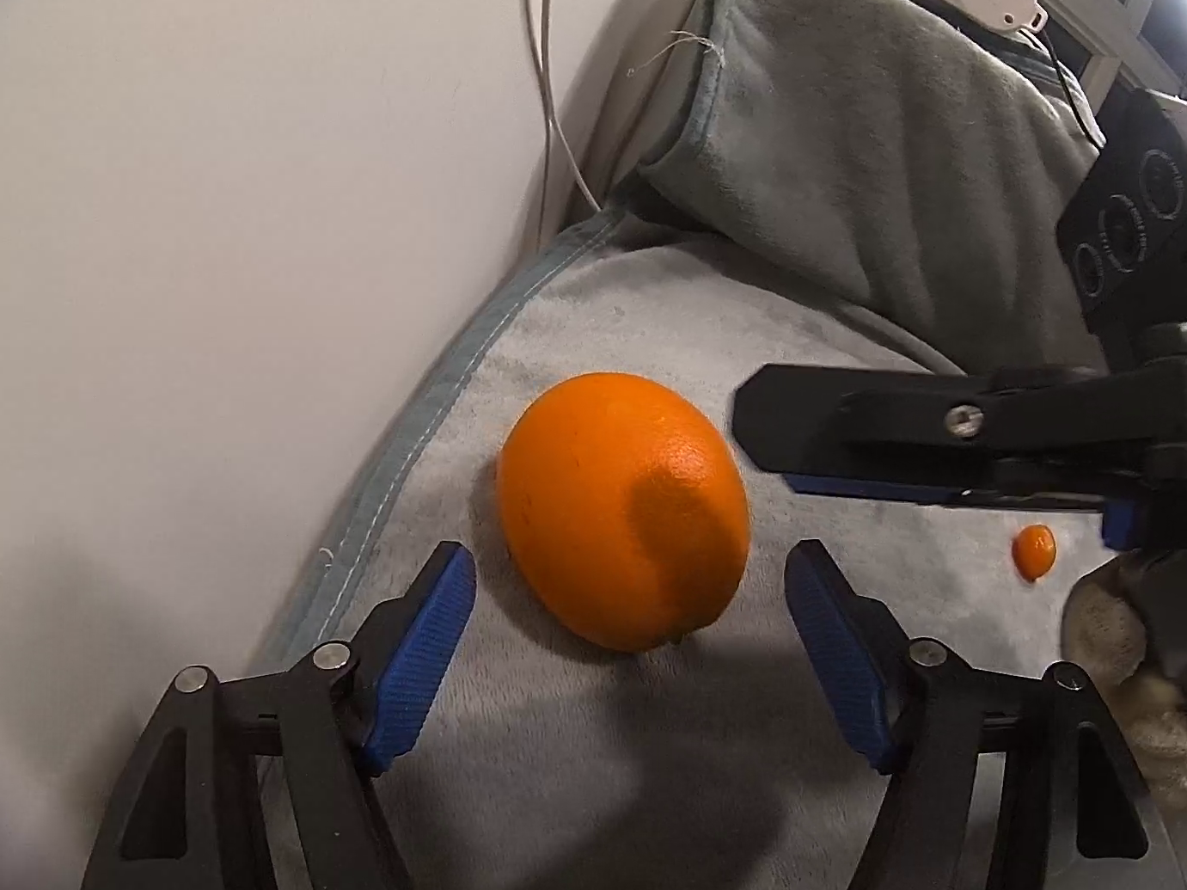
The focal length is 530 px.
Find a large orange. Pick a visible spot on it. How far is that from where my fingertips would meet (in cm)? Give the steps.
Where the fingertips would meet: pixel (631, 547), depth ≈ 13.1 cm
Large orange: pixel (621, 491), depth ≈ 11.4 cm
Ahead = object depth − fingertip depth = 11.4 − 13.1 = -1.7 cm
Right of the fingertips ≈ -0.2 cm
Down from the fingertips ≈ -1.7 cm
Straight-line distance = √(ahead² + right² + down²) = √((-1.7)² + (-0.2)² + (-1.7)²) = 2.4 cm
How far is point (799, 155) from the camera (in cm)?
24.4
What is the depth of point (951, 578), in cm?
19.4
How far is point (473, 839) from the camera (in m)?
0.089
